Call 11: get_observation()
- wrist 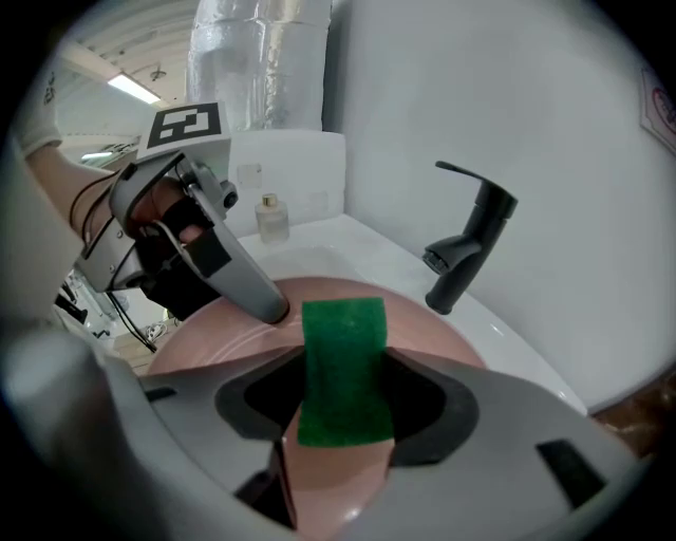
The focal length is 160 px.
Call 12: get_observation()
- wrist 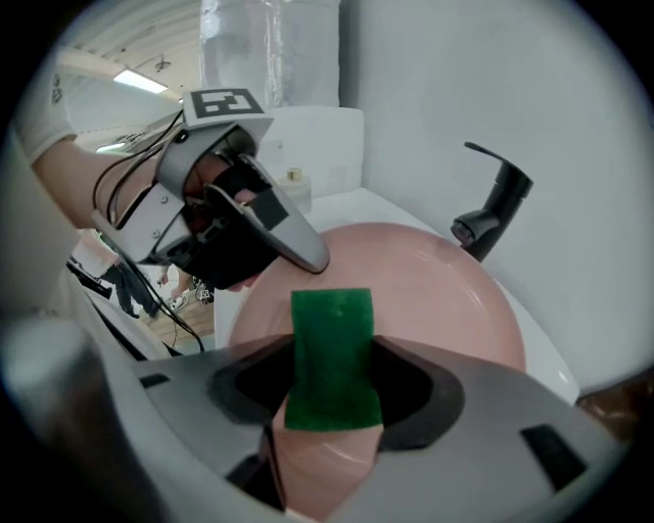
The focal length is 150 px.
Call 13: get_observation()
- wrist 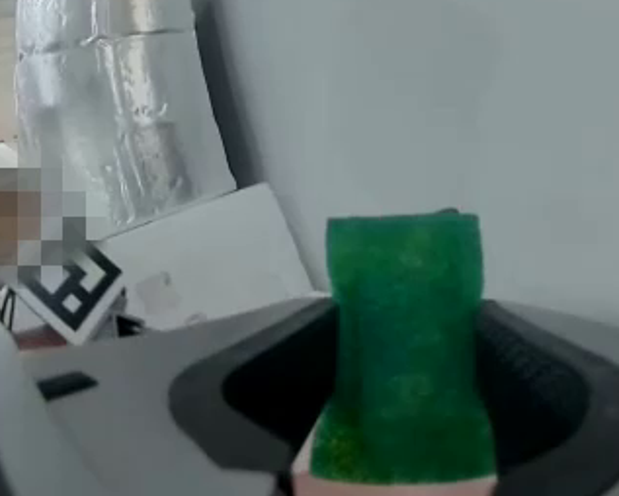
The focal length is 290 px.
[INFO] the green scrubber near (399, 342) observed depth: 10.9 centimeters
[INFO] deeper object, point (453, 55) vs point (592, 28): Point (453, 55)
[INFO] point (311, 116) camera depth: 45.9 centimeters
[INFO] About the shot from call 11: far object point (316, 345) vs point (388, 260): Point (388, 260)
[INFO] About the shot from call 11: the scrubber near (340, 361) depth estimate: 8.9 centimeters
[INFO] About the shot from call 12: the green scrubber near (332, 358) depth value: 8.8 centimeters
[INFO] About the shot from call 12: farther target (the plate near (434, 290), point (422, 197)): Point (422, 197)
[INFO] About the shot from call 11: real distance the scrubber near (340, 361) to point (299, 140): 45.4 centimeters
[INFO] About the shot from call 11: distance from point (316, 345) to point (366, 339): 3.1 centimeters
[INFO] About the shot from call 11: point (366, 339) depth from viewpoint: 9.5 centimeters
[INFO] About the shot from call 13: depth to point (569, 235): 22.5 centimeters
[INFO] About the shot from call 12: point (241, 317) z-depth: 9.5 centimeters
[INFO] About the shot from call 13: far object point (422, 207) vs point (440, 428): Point (422, 207)
